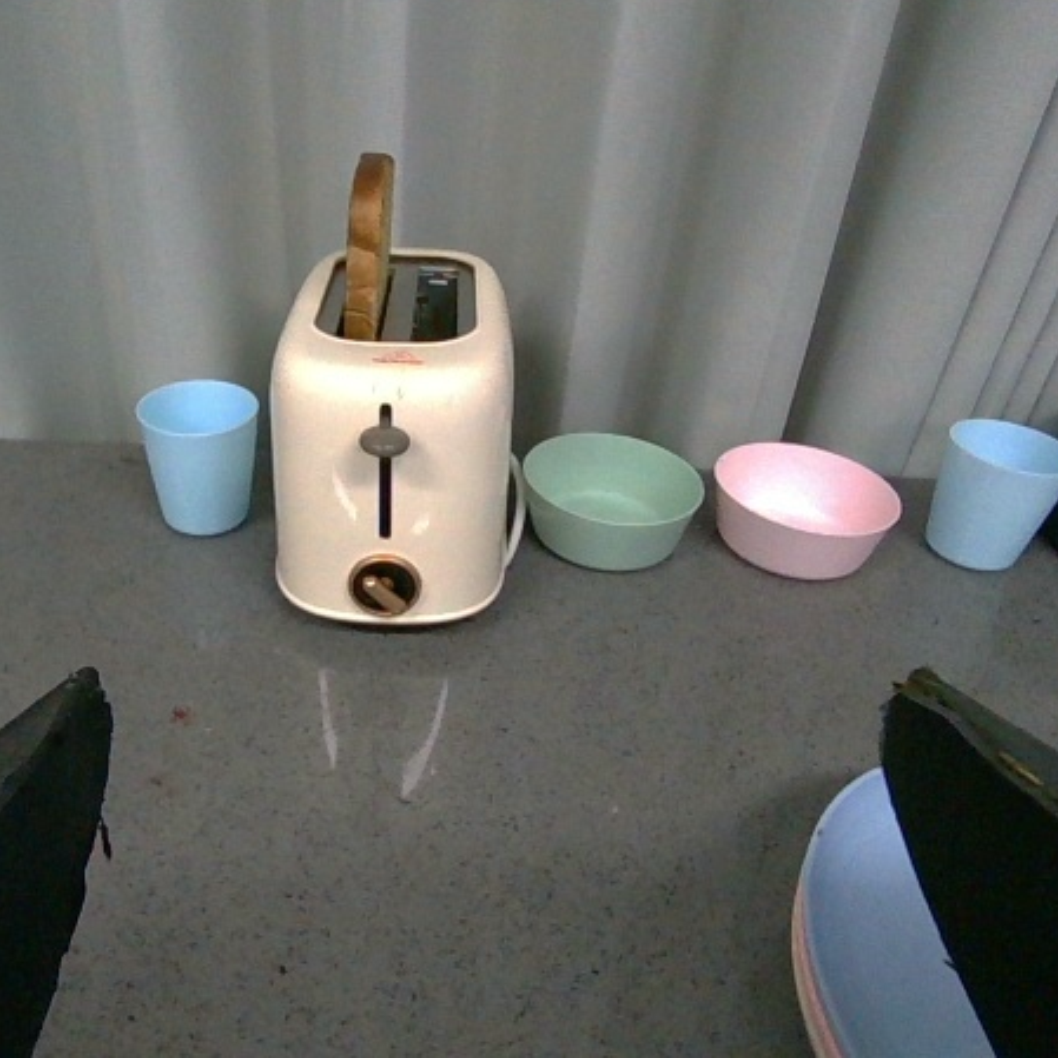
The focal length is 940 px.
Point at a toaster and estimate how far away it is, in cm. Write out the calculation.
Location: (392, 422)
Edges: (271, 442), (509, 433)
Size in pixels = sqrt((509 - 271)**2 + (442 - 433)**2) = 238 px
Real size ~ 12.4 cm
Depth = focal length * real size / size in pixels = 940 * 12.4 / 238 = 49.0 cm
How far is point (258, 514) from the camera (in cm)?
65.7
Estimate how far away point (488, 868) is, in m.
0.41
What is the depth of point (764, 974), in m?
0.37
